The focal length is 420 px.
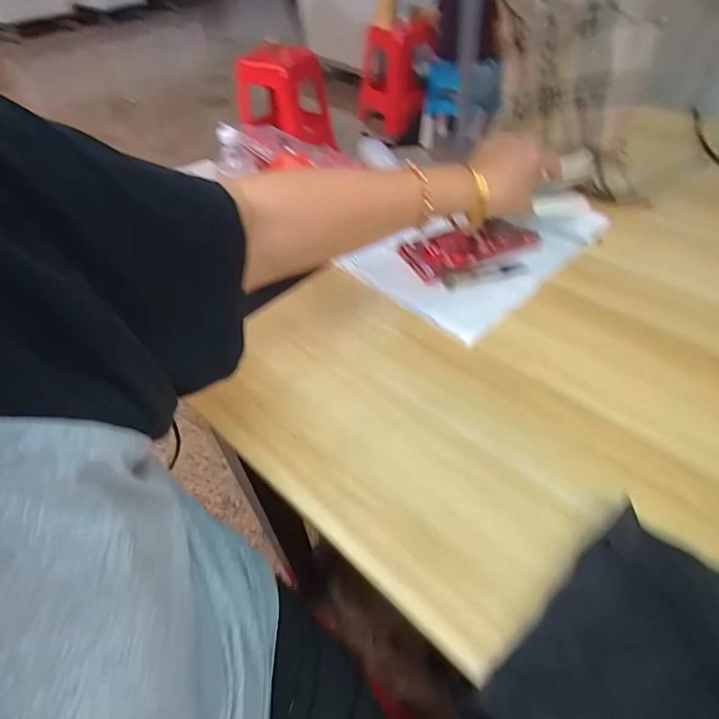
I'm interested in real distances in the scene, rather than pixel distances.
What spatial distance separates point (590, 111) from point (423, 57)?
213.3 centimetres

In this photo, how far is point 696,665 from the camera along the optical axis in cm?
23.1

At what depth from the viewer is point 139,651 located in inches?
6.35

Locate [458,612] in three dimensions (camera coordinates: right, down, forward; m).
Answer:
(0.063, 0.160, 0.265)

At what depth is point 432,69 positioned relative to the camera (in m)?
2.227

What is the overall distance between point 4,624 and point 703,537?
37.9 centimetres

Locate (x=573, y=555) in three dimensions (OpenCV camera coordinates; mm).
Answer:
(143, 131, 279)

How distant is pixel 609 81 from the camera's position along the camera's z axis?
46.7 centimetres

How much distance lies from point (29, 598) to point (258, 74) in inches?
86.97

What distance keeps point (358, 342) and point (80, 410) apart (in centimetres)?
29.9

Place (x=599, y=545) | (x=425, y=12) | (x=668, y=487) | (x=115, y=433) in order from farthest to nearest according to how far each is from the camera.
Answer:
(x=425, y=12), (x=668, y=487), (x=599, y=545), (x=115, y=433)

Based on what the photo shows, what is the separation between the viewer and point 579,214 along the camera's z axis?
0.544 metres

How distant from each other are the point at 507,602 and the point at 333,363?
0.244 m

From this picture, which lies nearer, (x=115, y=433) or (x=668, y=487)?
(x=115, y=433)

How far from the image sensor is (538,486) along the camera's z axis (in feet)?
1.044

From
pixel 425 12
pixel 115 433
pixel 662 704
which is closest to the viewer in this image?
pixel 115 433

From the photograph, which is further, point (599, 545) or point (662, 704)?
point (599, 545)

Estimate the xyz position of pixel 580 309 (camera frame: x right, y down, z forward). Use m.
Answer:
(0.235, -0.053, 0.445)

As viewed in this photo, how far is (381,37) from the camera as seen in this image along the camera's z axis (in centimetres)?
226.8

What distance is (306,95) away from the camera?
2350mm

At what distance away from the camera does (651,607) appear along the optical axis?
0.829 feet

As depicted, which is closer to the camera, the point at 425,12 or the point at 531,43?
the point at 531,43

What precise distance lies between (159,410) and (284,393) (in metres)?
0.184
